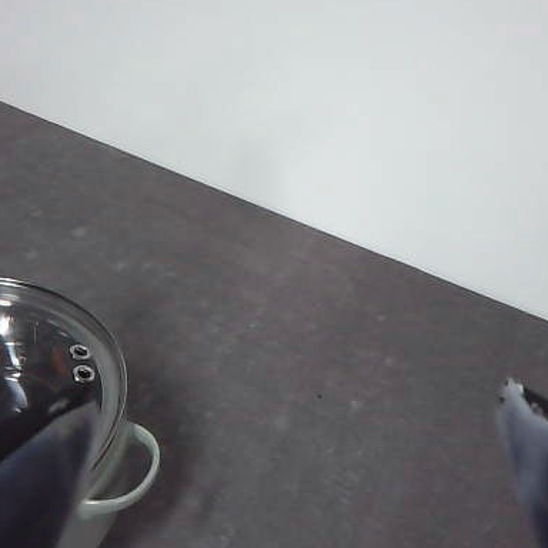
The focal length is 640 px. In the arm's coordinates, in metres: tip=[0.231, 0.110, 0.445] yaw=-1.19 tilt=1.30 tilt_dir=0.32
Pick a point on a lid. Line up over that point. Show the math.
Lid: pixel (19, 347)
Spot straight below the gripper: below the image
Offset right in the image ≈ -0.153 m
Offset up in the image ≈ 0.278 m
Image right, in the arm's axes = (cos(yaw), sin(yaw)) = (cos(-1.19), sin(-1.19)) = (0.372, -0.928)
Image up, in the arm's axes = (-sin(yaw), cos(yaw)) = (0.928, 0.372)
Move = offset right × image right + offset up × image up = -0.153 × (0.372, -0.928) + 0.278 × (0.928, 0.372) = (0.201, 0.245) m
Goal = tip + move = (0.231, 0.110) + (0.201, 0.245) = (0.432, 0.355) m
Length of the move = √(0.201² + 0.245²) = 0.317 m
Already lined up (within 0.02 m)? 0.317 ≥ 0.02, so no
